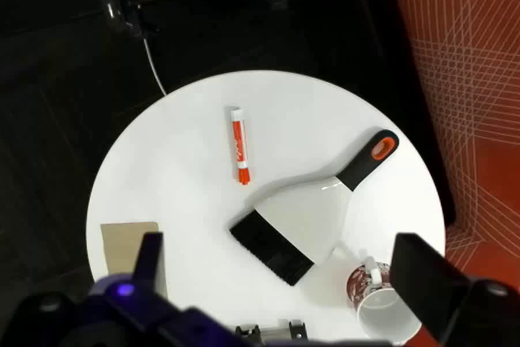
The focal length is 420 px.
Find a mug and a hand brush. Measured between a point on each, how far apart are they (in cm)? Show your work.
Mug: pixel (389, 321), depth ~ 67.7 cm
Hand brush: pixel (289, 231), depth ~ 68.0 cm
Offset across the image ~ 21.5 cm
Depth offset = 68.0 - 67.7 = 0.3 cm
Total distance = sqrt(offset across the image**2 + depth offset**2) = sqrt(21.5**2 + 0.3**2) = 21.5 cm
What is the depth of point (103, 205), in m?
0.731
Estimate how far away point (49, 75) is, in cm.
138.3
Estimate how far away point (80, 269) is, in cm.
156.0
